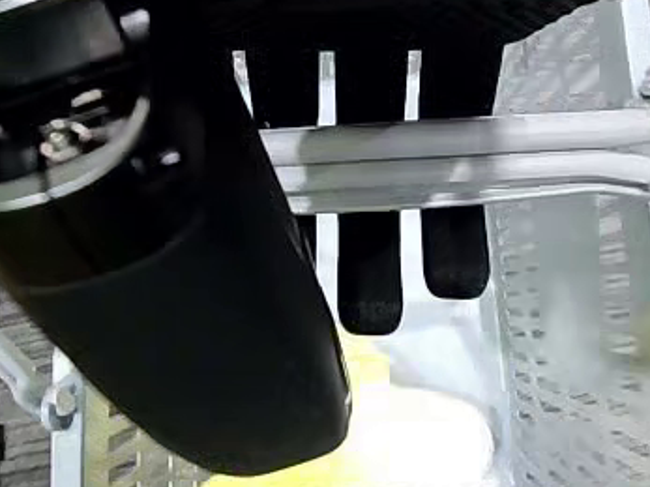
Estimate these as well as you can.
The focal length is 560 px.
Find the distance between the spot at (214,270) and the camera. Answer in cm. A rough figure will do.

about 7cm

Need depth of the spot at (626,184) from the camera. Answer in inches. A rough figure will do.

about 4in

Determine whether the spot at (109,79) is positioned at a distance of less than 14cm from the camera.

yes

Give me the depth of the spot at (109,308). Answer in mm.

about 65mm

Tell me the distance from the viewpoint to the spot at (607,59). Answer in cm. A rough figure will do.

about 25cm

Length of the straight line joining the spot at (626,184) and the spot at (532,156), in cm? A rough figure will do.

about 2cm

